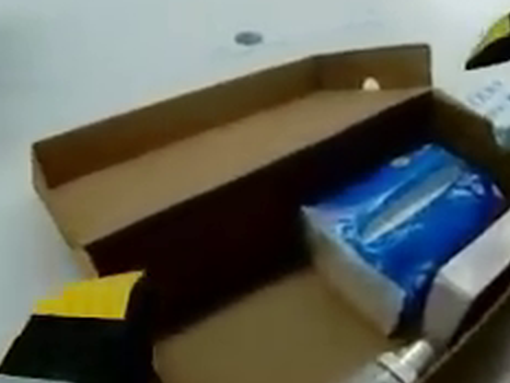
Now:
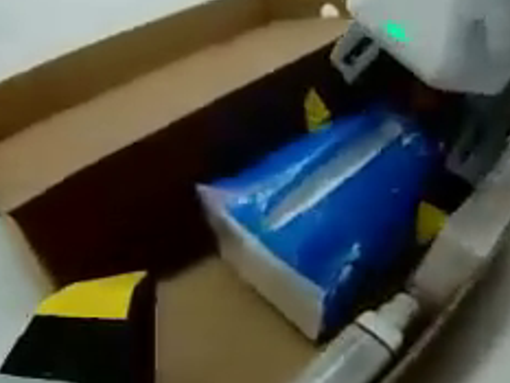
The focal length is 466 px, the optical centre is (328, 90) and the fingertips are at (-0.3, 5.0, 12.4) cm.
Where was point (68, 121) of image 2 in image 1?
[133, 170]
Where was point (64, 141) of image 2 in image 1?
[127, 186]
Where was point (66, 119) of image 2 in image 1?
[131, 167]
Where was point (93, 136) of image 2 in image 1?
[157, 184]
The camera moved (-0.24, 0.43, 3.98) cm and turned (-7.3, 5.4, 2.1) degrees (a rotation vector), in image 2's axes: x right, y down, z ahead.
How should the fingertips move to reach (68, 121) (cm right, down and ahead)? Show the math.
Same point in image 1: (133, 170)
Lens distortion: too large to triangulate
Depth: about 29.5 cm
Right of the camera: about -18.5 cm
Down from the camera: about 2.2 cm
Offset = (right, down, depth) - fingertips = (-18.5, 2.2, 29.5) - (-0.3, 5.0, 12.4) = (-18.2, -2.8, 17.1) cm
Between the fingers? no
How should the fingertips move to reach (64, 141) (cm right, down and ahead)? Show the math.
Same point in image 1: (127, 186)
Lens distortion: too large to triangulate
Depth: about 26.3 cm
Right of the camera: about -16.9 cm
Down from the camera: about 3.3 cm
Offset = (right, down, depth) - fingertips = (-16.9, 3.3, 26.3) - (-0.3, 5.0, 12.4) = (-16.6, -1.7, 13.9) cm
Between the fingers? no
